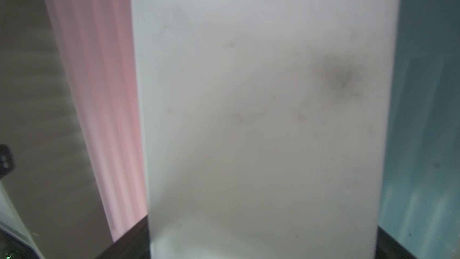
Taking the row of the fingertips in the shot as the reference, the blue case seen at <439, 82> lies above it.
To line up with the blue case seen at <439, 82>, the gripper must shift right.
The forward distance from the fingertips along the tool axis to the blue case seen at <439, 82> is 1.8 cm.
